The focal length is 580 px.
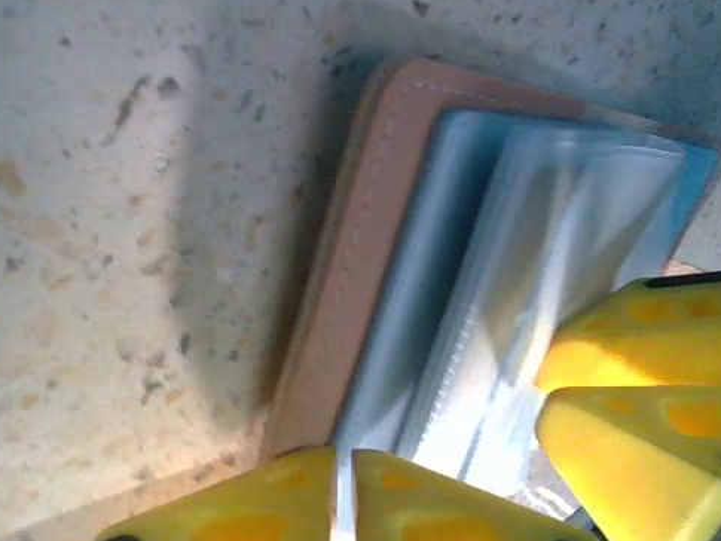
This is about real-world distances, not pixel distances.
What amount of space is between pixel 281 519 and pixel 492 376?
0.060 meters

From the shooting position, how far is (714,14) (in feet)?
0.472

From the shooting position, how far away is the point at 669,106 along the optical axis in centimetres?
15.0

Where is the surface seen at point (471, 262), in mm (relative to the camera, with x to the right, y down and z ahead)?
(17, -1, 90)

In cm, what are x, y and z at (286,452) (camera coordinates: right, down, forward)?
(-1.1, 2.7, 8.7)

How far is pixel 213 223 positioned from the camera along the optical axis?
6.7 cm

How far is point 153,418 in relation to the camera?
7.4 centimetres

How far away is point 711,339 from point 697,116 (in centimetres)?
7.0

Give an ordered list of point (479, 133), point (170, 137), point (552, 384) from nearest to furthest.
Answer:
point (170, 137) → point (479, 133) → point (552, 384)

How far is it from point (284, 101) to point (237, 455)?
2.14 inches

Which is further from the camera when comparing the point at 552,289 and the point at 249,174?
the point at 552,289

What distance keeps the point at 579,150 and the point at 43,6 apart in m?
0.080

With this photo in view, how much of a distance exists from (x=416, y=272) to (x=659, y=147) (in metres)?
0.074

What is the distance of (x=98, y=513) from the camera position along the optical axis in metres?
0.074

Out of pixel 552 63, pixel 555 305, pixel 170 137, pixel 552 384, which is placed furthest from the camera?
pixel 552 384

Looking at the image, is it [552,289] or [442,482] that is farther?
[552,289]

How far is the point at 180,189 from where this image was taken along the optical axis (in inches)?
2.44

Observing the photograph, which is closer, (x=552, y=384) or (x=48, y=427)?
(x=48, y=427)

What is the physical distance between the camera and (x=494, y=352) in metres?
0.111

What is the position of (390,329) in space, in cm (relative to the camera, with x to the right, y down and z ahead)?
(0.4, 0.9, 8.6)

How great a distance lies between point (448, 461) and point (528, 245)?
4.8 centimetres

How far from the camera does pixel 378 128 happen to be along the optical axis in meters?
0.069

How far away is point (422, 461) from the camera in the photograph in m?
0.108
